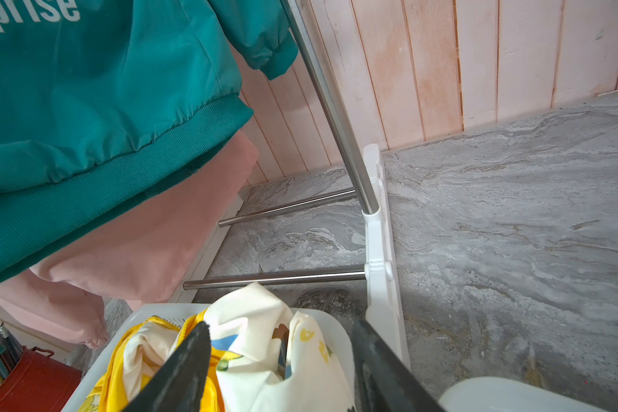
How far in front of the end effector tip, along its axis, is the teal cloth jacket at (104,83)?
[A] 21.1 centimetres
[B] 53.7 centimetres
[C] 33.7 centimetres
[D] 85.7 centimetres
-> A
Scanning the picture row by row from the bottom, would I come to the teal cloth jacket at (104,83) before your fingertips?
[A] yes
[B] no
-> B
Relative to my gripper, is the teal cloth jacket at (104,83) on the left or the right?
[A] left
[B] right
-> A
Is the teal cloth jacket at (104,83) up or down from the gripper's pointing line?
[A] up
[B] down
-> A
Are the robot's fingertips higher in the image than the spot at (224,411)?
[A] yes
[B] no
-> A
